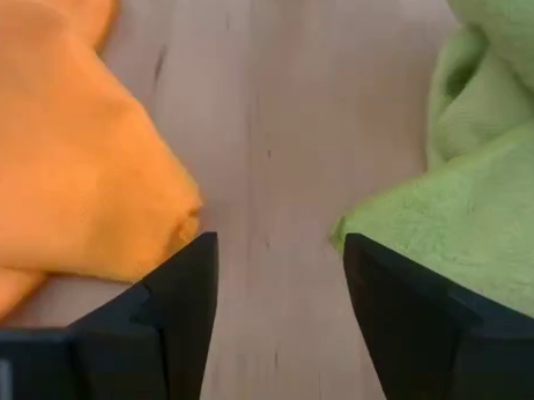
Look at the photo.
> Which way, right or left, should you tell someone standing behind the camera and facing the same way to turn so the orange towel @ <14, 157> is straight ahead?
Left
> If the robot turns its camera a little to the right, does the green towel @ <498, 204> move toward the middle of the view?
Yes
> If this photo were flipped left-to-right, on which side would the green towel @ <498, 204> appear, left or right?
Left
